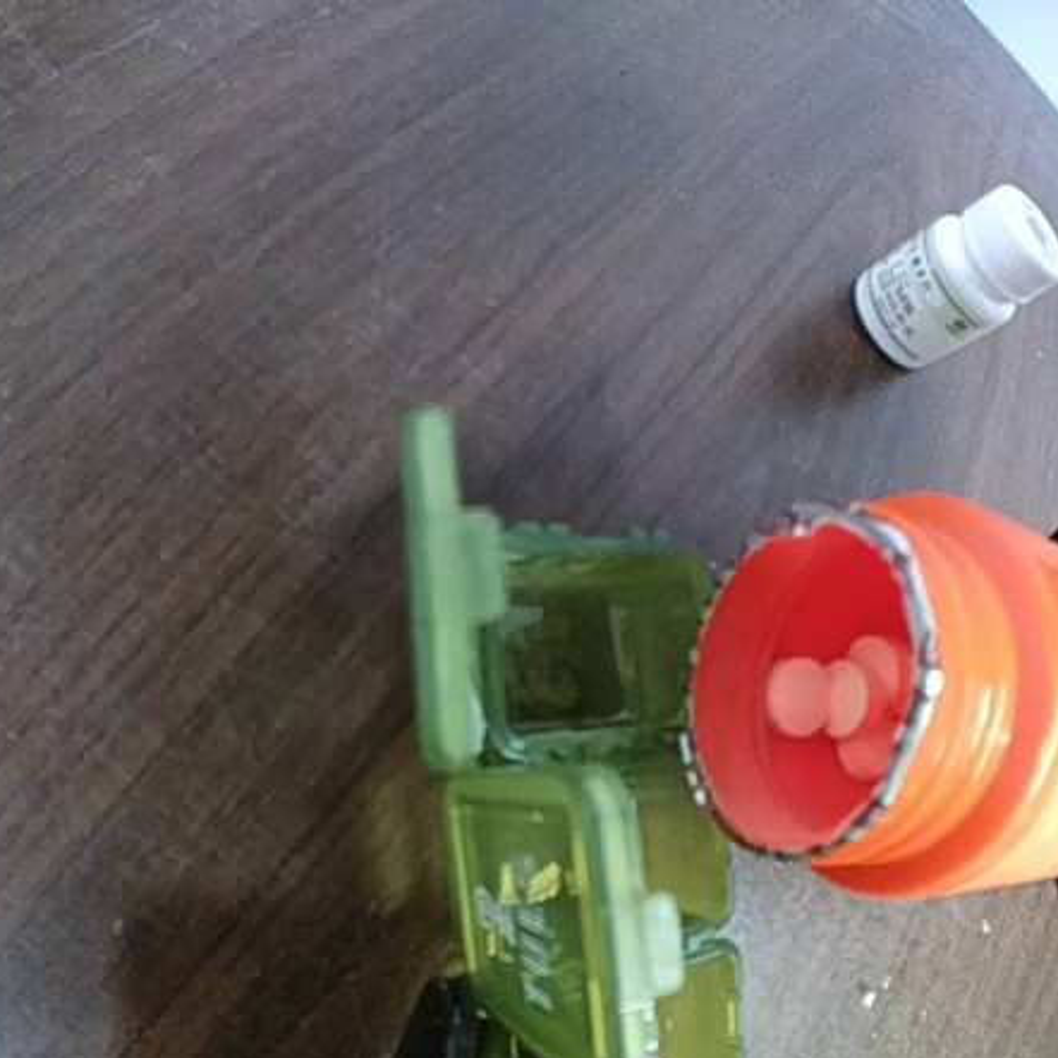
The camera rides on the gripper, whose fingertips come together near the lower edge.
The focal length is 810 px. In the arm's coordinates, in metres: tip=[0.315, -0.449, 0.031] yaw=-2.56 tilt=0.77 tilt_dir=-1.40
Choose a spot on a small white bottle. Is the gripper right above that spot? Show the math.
Small white bottle: pixel (953, 286)
Going straight down, the gripper lands at: (446, 986)
Error right in the picture ≈ 0.106 m
Error up in the picture ≈ 0.137 m
Picture right, in the arm's axes = (cos(yaw), sin(yaw)) = (cos(-2.56), sin(-2.56)) = (-0.836, -0.549)
Picture up, in the arm's axes = (-sin(yaw), cos(yaw)) = (0.549, -0.836)
Move = error right × picture right + error up × picture up = 0.106 × (-0.836, -0.549) + 0.137 × (0.549, -0.836) = (-0.013, -0.173) m
New position = tip + move = (0.315, -0.449) + (-0.013, -0.173) = (0.302, -0.622) m
Distance to move = √((-0.013)² + (-0.173)²) = 0.173 m
Lined up (within 0.02 m)? 0.173 ≥ 0.02, so no
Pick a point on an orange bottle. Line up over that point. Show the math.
Orange bottle: pixel (1011, 716)
Going straight down, the gripper lands at: (446, 986)
Error right in the picture ≈ 0.041 m
Error up in the picture ≈ 0.034 m
Picture right, in the arm's axes = (cos(yaw), sin(yaw)) = (cos(-2.56), sin(-2.56)) = (-0.836, -0.549)
Picture up, in the arm's axes = (-sin(yaw), cos(yaw)) = (0.549, -0.836)
Move = error right × picture right + error up × picture up = 0.041 × (-0.836, -0.549) + 0.034 × (0.549, -0.836) = (-0.016, -0.051) m
New position = tip + move = (0.315, -0.449) + (-0.016, -0.051) = (0.299, -0.500) m
Distance to move = √((-0.016)² + (-0.051)²) = 0.053 m
Lined up before moving (within 0.02 m)? 0.053 ≥ 0.02, so no
